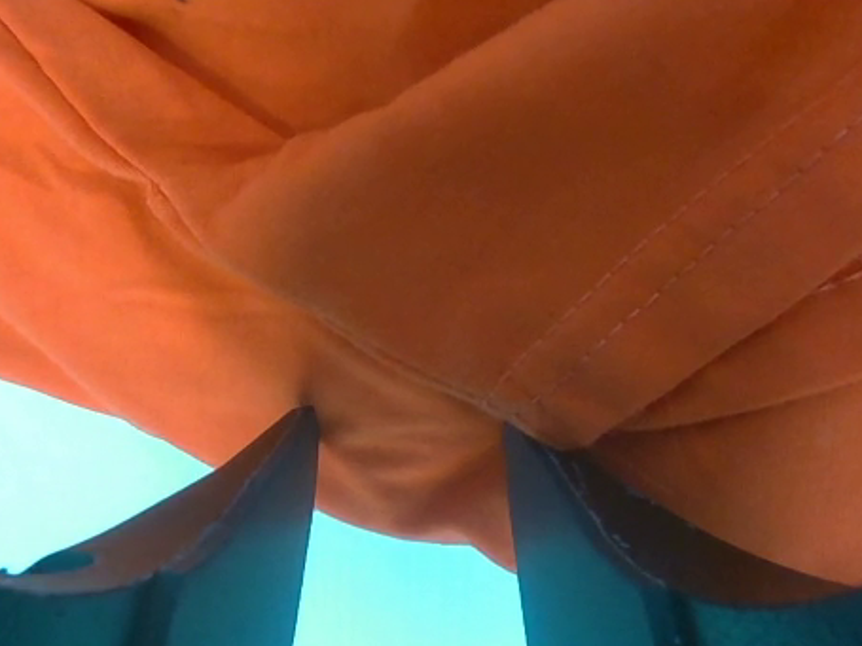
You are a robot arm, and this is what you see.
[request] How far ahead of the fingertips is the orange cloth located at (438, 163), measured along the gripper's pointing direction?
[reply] 2.2 cm.
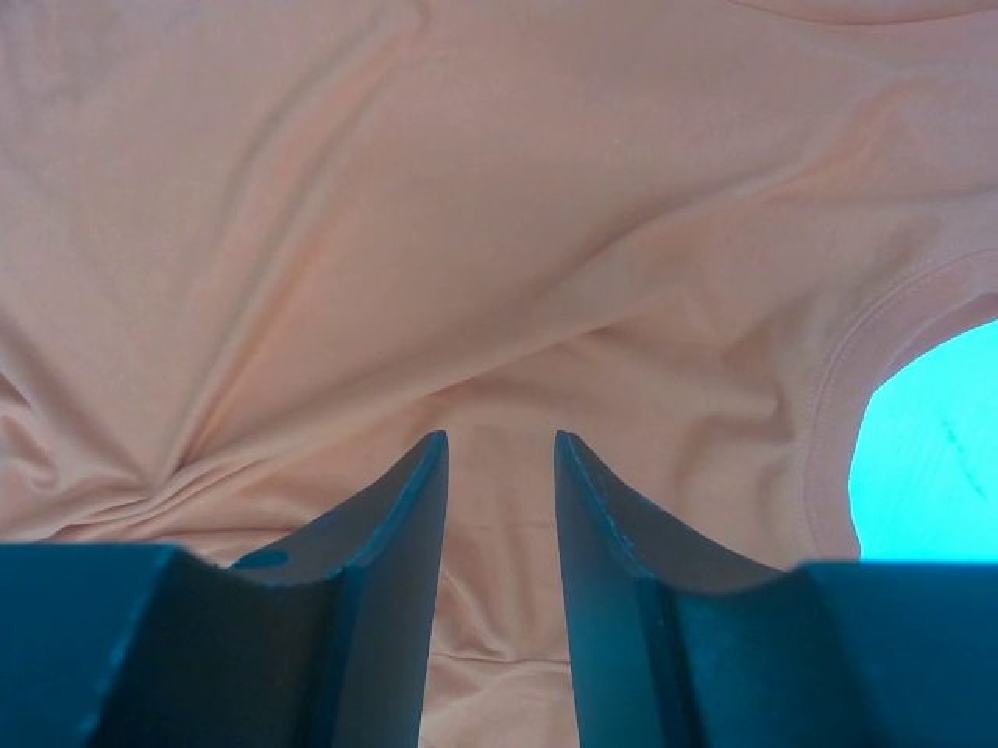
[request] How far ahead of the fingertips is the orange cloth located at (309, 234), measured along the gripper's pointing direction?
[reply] 17.9 cm.
